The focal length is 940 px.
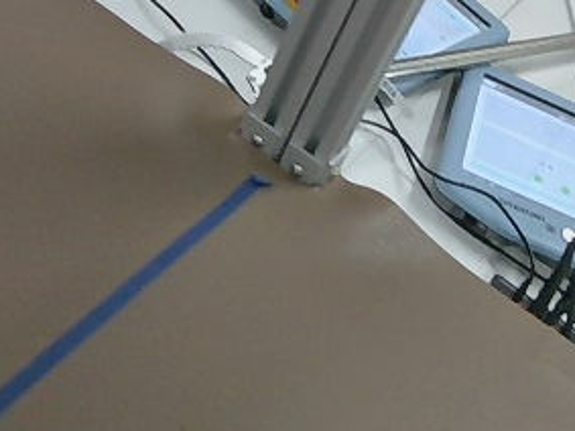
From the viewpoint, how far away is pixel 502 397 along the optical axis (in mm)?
557

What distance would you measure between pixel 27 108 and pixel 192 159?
0.332ft

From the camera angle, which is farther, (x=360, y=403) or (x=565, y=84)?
(x=565, y=84)

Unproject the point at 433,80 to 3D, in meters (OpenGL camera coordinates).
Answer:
(0.143, 0.133, -0.909)

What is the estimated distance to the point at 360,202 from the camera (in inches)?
24.51

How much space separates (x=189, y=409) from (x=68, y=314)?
8.1 centimetres

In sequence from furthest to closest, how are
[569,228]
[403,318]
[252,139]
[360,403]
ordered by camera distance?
[569,228] > [252,139] > [403,318] > [360,403]

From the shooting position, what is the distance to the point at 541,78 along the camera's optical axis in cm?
97.5

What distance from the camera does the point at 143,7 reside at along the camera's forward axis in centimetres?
85.6

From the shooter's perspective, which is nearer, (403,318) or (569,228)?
(403,318)

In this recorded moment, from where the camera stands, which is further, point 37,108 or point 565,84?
point 565,84

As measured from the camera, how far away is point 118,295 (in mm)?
525

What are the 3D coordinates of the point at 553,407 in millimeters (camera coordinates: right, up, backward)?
(162, -118, -564)

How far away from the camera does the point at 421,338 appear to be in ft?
1.863

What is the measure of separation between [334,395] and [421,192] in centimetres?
31.7

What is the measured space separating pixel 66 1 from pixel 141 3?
20.2 cm

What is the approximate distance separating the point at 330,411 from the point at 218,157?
184mm

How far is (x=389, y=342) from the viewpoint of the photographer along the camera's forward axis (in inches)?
21.98

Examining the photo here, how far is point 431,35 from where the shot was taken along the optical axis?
3.017 feet

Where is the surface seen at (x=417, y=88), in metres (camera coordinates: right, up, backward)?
(0.123, 0.120, -0.877)

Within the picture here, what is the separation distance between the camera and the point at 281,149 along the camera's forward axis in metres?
0.610

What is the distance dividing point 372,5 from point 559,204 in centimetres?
36.8

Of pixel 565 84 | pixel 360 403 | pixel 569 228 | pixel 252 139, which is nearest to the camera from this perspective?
pixel 360 403
